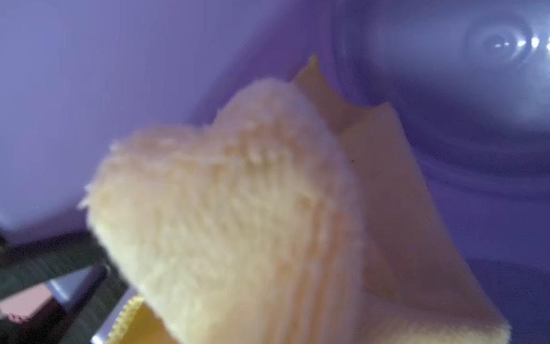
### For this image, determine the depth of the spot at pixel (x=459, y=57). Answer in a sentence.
I'd estimate 18.3cm.

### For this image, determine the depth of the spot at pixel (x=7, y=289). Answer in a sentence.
I'd estimate 9.1cm.

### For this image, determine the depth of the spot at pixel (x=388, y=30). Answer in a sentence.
I'd estimate 19.3cm.

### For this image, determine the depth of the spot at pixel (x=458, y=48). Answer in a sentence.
I'd estimate 18.1cm.

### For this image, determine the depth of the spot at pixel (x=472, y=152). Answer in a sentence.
I'd estimate 19.7cm.

